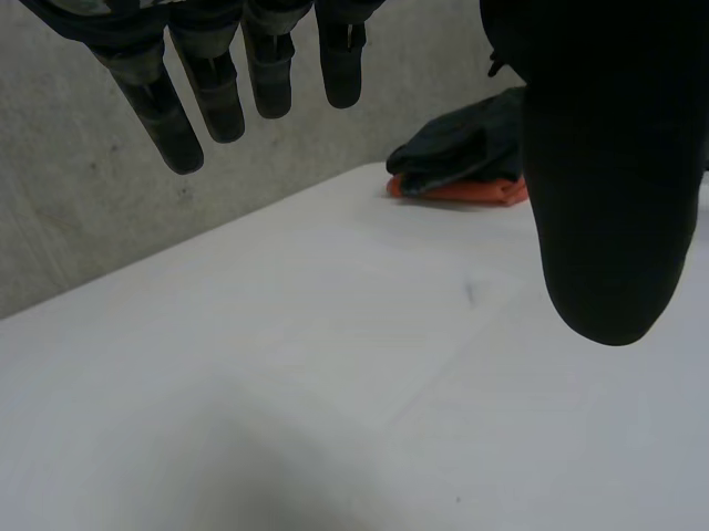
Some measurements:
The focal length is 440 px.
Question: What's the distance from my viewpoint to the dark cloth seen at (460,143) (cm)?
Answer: It's about 59.6 cm away.

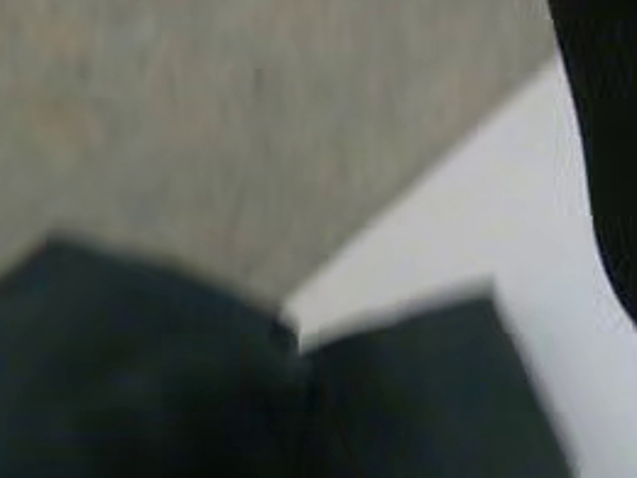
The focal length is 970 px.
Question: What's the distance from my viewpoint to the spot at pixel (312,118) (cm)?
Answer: It's about 53.7 cm away.

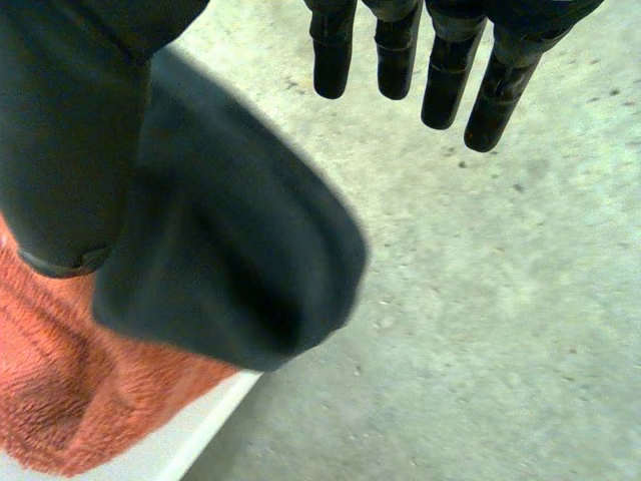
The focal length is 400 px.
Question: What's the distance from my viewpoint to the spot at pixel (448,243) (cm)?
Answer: It's about 52.5 cm away.

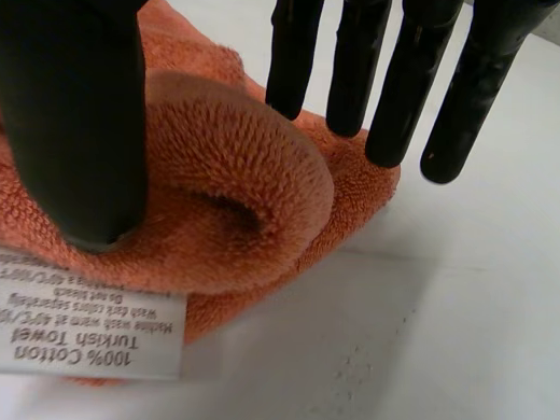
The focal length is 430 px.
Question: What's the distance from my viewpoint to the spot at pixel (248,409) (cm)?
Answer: It's about 13.4 cm away.

